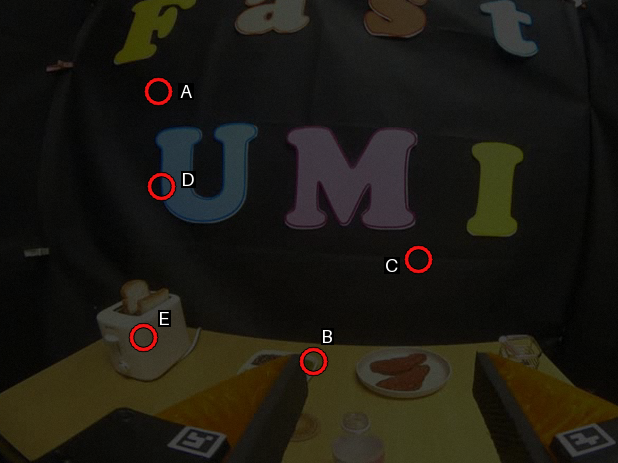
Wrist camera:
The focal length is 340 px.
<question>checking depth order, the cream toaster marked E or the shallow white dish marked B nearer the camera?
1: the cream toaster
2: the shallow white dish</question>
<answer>1: the cream toaster</answer>
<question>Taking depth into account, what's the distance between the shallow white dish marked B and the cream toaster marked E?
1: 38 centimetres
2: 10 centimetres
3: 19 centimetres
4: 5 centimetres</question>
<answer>1: 38 centimetres</answer>
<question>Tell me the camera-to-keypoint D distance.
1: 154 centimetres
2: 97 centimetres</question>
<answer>2: 97 centimetres</answer>
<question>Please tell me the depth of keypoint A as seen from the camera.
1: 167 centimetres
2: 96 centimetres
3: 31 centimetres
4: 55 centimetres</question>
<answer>2: 96 centimetres</answer>
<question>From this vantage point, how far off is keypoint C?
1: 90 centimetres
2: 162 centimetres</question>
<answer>1: 90 centimetres</answer>
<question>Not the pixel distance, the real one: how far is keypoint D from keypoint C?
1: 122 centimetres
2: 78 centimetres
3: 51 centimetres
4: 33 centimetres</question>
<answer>2: 78 centimetres</answer>
